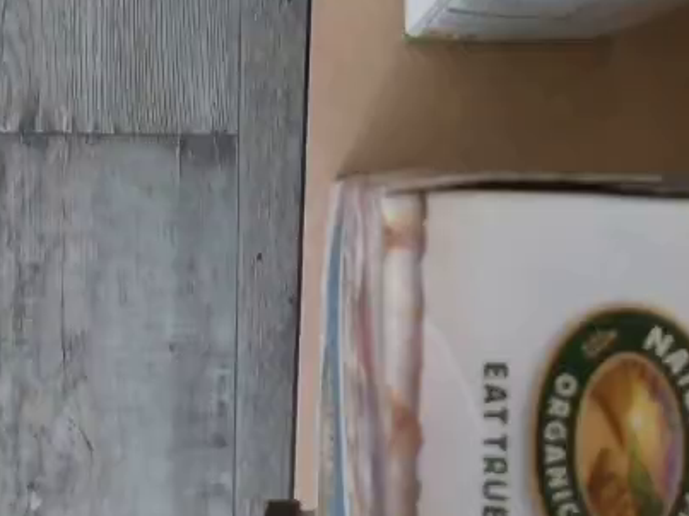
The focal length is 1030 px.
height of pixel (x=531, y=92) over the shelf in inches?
0.0

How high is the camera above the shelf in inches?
12.4

